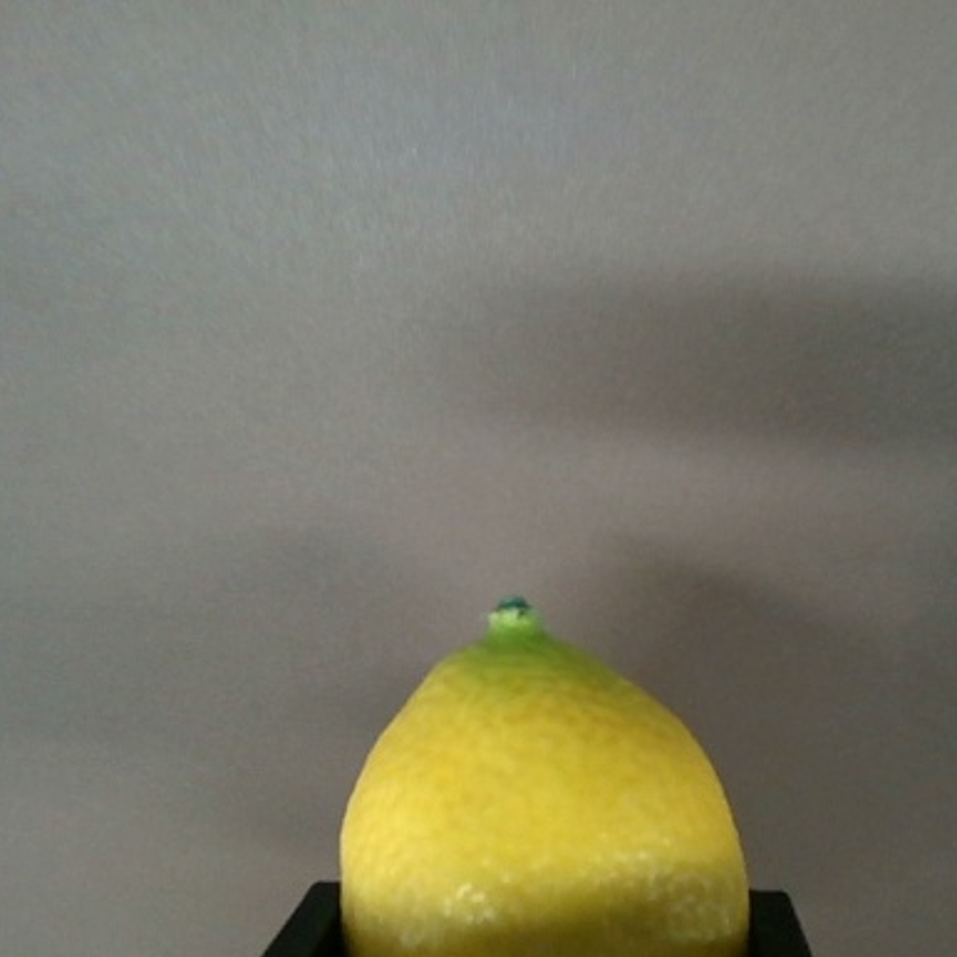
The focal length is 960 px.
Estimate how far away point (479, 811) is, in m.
0.14
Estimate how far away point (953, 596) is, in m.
0.23
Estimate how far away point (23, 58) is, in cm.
19.4
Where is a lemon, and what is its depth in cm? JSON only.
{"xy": [544, 868], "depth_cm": 13.3}
